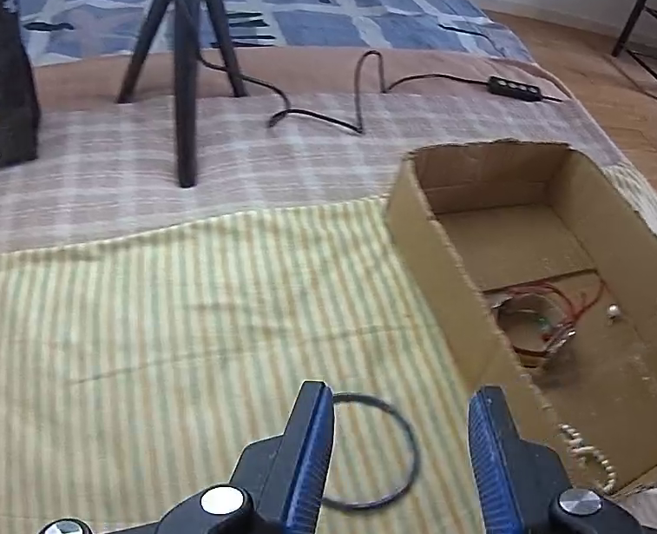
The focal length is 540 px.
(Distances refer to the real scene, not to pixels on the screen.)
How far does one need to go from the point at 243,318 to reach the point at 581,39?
1984mm

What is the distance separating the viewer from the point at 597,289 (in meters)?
0.380

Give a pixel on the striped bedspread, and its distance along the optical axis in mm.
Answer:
(5, 368), 267 mm

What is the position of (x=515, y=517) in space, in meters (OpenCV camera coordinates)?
(0.027, 0.038, 0.071)

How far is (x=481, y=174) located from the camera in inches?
15.51

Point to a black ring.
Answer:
[370,452]

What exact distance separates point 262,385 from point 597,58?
6.228 feet

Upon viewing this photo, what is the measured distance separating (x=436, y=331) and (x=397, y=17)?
55.3 cm

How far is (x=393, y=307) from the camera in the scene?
34.1cm

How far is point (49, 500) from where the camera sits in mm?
227

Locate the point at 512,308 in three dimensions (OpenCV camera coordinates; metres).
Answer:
(0.122, 0.028, 0.342)

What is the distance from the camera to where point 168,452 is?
0.845ft

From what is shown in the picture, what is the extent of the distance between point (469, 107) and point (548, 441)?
0.398 m

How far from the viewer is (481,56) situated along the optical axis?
689 mm

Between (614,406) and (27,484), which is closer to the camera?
(27,484)

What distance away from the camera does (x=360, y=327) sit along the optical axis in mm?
327

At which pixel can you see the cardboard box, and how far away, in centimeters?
(439, 255), 31.0 centimeters

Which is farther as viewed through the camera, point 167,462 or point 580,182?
point 580,182

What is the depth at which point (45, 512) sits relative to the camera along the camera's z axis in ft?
0.728

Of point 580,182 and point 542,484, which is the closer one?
point 542,484
